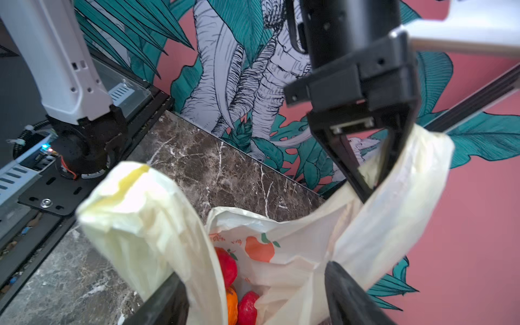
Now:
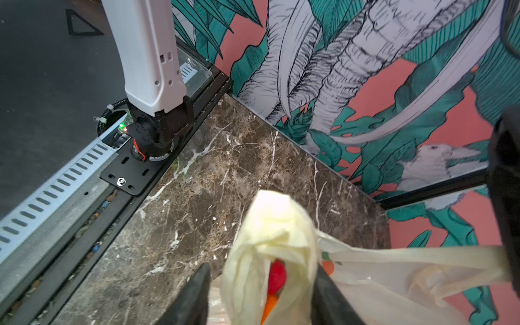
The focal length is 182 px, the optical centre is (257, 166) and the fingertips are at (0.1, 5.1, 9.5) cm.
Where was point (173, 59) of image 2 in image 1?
[89, 68]
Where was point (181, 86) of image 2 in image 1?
[104, 94]
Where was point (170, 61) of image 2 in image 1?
[85, 70]
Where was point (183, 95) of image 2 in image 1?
[109, 103]
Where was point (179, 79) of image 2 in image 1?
[101, 88]
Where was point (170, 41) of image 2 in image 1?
[81, 50]
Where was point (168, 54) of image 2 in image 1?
[81, 62]
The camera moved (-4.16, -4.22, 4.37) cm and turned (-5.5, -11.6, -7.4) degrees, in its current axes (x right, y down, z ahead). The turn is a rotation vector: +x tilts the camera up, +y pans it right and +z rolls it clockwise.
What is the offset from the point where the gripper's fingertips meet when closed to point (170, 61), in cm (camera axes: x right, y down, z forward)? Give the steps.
Match in image 1: (85, 70)
Lens distortion: small, but non-square pixels can throw off triangulation
Depth by eye ≈ 22.3 cm
Right of the camera ≈ -10.7 cm
Down from the camera ≈ -12.0 cm
Offset = (right, down, depth) - fingertips = (-10.7, -12.0, 22.3) - (0.1, 5.1, 9.5) = (-10.8, -17.1, 12.8) cm
Would the fingertips close on that exact spot? no
